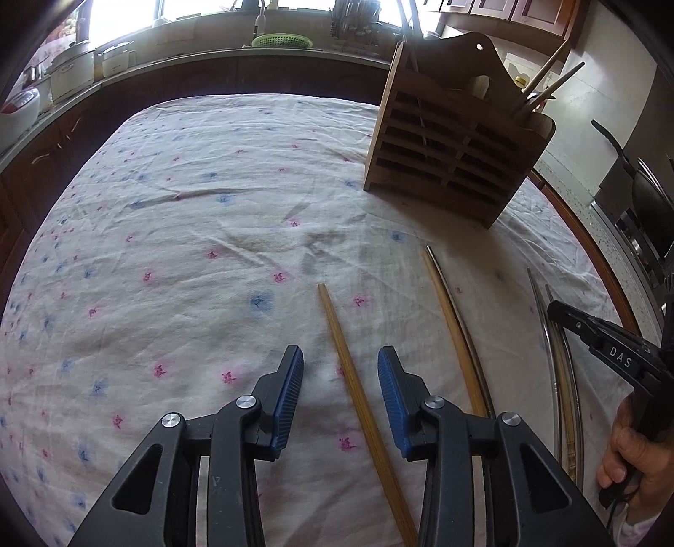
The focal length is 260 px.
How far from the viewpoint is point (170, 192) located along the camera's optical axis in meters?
0.181

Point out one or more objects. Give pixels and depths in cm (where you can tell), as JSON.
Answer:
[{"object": "wooden chopstick", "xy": [358, 391], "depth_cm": 12.6}, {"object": "flowered tablecloth", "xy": [177, 235], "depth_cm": 15.8}, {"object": "pan", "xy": [623, 155]}]

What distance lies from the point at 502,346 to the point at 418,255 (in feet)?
0.311

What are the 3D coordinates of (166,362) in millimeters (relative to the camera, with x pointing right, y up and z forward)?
(-91, -38, 112)

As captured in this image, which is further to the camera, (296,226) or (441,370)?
(296,226)

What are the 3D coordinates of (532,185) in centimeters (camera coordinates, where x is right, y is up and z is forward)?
(40.3, 21.9, 40.5)

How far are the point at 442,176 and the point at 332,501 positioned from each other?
0.825 ft

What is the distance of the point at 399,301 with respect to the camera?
0.164 m

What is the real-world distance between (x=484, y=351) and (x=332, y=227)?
140mm

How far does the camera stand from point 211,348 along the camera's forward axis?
0.123 meters

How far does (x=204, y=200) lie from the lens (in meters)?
0.182

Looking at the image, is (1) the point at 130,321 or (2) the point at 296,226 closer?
(1) the point at 130,321

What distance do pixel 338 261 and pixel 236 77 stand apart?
1.139 meters

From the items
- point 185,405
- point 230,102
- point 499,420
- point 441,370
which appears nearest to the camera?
point 499,420

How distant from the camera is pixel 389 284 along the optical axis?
17.0 cm

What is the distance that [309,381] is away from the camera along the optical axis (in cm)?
12.5

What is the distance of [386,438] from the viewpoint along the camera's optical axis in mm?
115

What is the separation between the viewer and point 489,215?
0.232 metres
